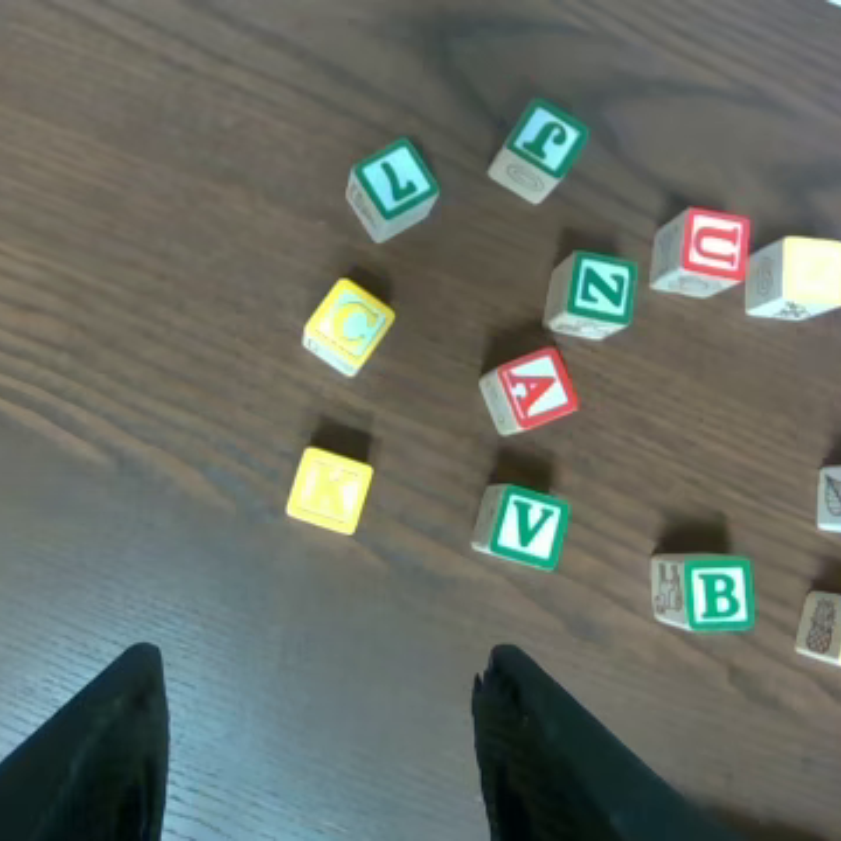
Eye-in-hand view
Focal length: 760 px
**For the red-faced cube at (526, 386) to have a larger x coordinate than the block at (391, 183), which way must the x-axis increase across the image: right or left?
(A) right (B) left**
A

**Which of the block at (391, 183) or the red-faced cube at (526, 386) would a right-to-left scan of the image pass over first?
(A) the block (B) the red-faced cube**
B

